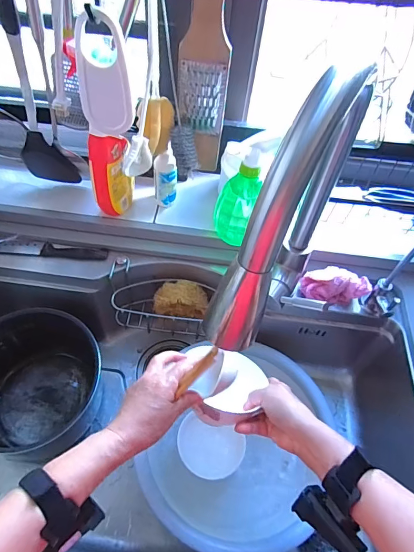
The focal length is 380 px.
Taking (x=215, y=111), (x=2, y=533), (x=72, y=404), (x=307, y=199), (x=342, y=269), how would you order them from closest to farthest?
(x=2, y=533)
(x=307, y=199)
(x=215, y=111)
(x=342, y=269)
(x=72, y=404)

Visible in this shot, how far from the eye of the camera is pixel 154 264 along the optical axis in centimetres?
69.4

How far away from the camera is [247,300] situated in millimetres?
323

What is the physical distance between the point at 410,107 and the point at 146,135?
363 millimetres

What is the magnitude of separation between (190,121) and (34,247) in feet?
1.183

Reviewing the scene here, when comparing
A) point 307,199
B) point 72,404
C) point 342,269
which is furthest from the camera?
point 72,404

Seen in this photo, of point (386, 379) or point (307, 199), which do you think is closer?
point (307, 199)

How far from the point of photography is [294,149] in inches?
10.06

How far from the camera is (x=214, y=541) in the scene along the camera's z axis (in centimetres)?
53.9

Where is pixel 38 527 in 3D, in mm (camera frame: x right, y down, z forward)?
(-149, 222, 335)

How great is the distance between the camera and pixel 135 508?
2.124 feet

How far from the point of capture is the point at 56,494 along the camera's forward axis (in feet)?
1.156

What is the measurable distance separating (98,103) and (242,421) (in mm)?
408

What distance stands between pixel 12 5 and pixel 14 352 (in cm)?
58.5

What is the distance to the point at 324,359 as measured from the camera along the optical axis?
0.808 m

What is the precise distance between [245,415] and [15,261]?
1.591 ft

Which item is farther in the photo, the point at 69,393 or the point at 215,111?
the point at 69,393

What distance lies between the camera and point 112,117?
313 millimetres

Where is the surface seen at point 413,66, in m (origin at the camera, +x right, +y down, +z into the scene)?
(0.258, -0.263, 0.481)

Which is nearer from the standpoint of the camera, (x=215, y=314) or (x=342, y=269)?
(x=215, y=314)

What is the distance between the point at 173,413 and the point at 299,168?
310 millimetres

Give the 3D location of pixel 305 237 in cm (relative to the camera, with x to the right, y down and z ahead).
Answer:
(13.8, -5.5, 53.9)

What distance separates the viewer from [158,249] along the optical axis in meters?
0.686
